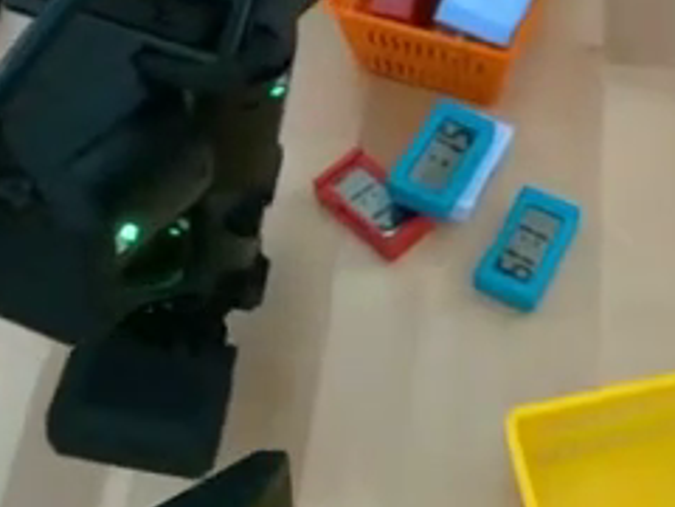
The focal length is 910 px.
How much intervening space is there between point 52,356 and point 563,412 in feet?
0.860

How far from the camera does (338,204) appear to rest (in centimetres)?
49.8

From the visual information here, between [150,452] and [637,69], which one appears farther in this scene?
[637,69]

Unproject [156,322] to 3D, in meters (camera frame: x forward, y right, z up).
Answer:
(0.365, -0.070, -0.028)

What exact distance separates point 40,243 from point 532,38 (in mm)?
389

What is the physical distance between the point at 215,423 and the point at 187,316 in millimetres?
48

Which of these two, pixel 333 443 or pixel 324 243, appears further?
pixel 324 243

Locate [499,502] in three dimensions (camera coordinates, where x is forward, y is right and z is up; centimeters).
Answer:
(41.3, 7.6, -11.7)

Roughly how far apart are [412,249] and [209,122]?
8.66 inches

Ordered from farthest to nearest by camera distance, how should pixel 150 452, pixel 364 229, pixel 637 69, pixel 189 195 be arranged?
pixel 637 69
pixel 364 229
pixel 150 452
pixel 189 195

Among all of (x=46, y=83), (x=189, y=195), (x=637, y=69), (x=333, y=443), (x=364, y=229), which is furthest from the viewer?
(x=637, y=69)

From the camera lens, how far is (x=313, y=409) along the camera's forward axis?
1.471 ft

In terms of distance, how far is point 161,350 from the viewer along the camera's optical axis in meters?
0.355

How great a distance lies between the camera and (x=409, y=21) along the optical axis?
20.74 inches

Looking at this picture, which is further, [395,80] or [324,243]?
[395,80]

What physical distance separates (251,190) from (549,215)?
0.663 feet

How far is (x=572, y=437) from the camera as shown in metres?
0.403

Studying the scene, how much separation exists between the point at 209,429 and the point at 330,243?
178 mm

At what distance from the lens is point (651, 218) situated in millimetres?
488

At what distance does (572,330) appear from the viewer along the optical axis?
0.456 metres

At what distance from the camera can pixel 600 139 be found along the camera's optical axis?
1.704ft

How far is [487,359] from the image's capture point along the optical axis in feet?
1.487

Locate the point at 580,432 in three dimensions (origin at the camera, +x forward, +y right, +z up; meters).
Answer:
(0.400, 0.111, -0.081)
